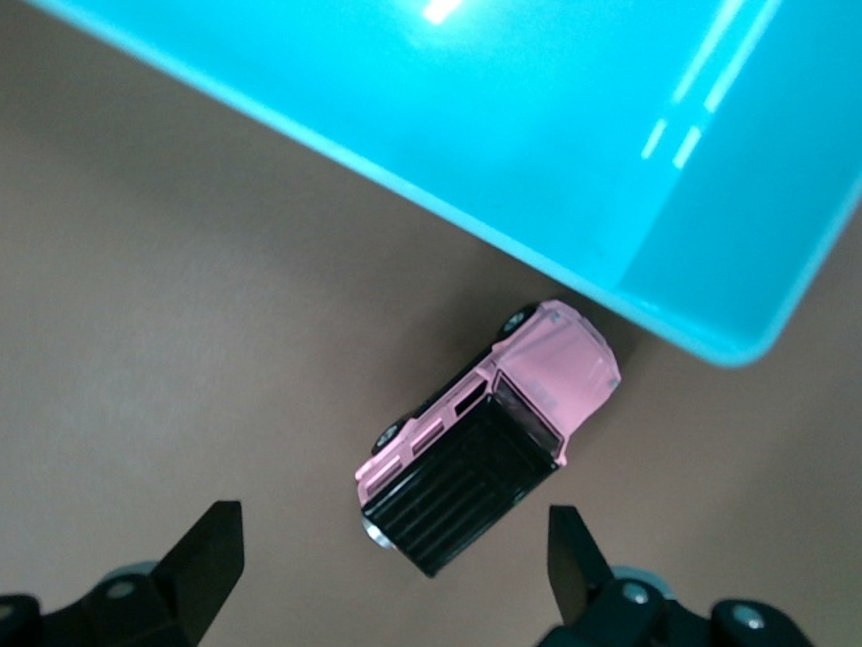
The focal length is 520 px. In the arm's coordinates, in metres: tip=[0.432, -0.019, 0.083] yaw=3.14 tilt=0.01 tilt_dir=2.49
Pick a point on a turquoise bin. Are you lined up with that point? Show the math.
Turquoise bin: at (660, 151)
Spot straight below the gripper: (406, 450)
Gap right in the picture ≈ 0.119 m
Gap up in the picture ≈ 0.128 m
Picture right, in the arm's axes = (cos(yaw), sin(yaw)) = (cos(3.14), sin(3.14)) = (-1.000, 0.002)
Picture up, in the arm's axes = (-sin(yaw), cos(yaw)) = (-0.002, -1.000)
Move = gap right · picture right + gap up · picture up = 0.119 · (-1.000, 0.002) + 0.128 · (-0.002, -1.000) = (-0.119, -0.128) m
Target = tip + move = (0.432, -0.019) + (-0.119, -0.128) = (0.313, -0.147) m
Length of the move = √((-0.119)² + (-0.128)²) = 0.175 m
Lined up (within 0.02 m)? 0.175 ≥ 0.02, so no
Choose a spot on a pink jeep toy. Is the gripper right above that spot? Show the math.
Pink jeep toy: at (453, 465)
Spot straight below the gripper: (406, 450)
Gap right in the picture ≈ 0.019 m
Gap up in the picture ≈ -0.004 m
Picture right, in the arm's axes = (cos(yaw), sin(yaw)) = (cos(3.14), sin(3.14)) = (-1.000, 0.002)
Picture up, in the arm's axes = (-sin(yaw), cos(yaw)) = (-0.002, -1.000)
Move = gap right · picture right + gap up · picture up = 0.019 · (-1.000, 0.002) + (-0.004) · (-0.002, -1.000) = (-0.019, 0.004) m
Target = tip + move = (0.432, -0.019) + (-0.019, 0.004) = (0.413, -0.015) m
Length of the move = √((-0.019)² + 0.004²) = 0.019 m
Lined up (within 0.02 m)? 0.019 < 0.02, so yes
